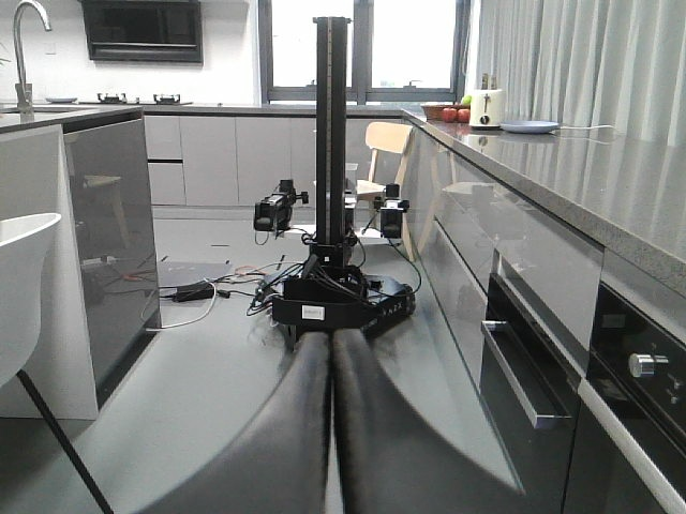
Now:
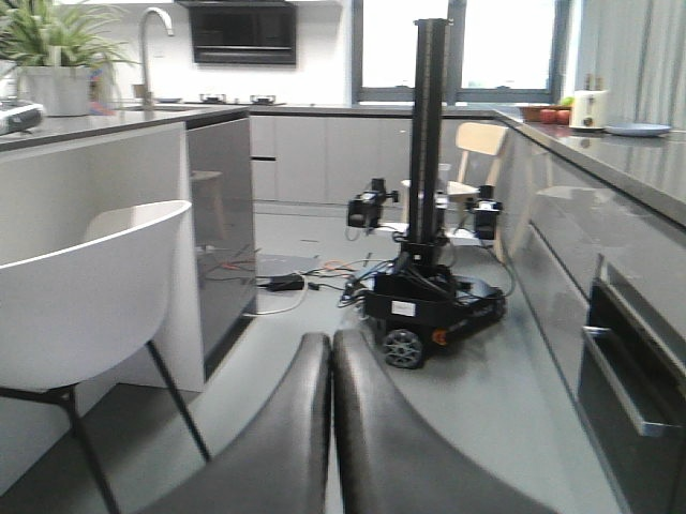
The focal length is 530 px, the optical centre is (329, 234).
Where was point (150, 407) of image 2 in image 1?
[36, 439]
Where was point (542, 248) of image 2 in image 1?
[447, 244]
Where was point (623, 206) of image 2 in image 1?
[515, 201]
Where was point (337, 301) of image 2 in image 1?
[247, 308]
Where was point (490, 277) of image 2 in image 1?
[399, 275]
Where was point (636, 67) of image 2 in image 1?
[528, 67]
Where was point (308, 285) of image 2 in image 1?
[217, 293]
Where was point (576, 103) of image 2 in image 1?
[473, 102]
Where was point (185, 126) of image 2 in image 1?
[64, 129]
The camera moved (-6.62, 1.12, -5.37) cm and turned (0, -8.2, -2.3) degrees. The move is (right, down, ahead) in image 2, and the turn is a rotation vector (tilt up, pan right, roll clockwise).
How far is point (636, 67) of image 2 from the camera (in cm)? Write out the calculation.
Match in image 1: (528, 67)
Lens distortion: small
Without the rotation = (528, 67) rotated by (0, 8.2, 2.3) degrees = (627, 66)
Parallax in x = 627 − 636 = -9 px, too small to triangulate
Depth by eye ≈ 282.6 cm
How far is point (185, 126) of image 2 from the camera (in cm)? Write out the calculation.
Match in image 1: (64, 129)
Lens distortion: small
Without the rotation = (64, 129) rotated by (0, 8.2, 2.3) degrees = (157, 127)
Parallax in x = 157 − 185 = -28 px
Pixels from centre = 157 − 329 = -172 px
Depth = (focal length × move right − pixels from centre × move ahead) / parallax = (530 × (-6.62) − (-172) × (-5.37)) / (-28) = (-3508.6 − 923.64) / (-28) = -4432.24 / (-28) = 158.3 cm
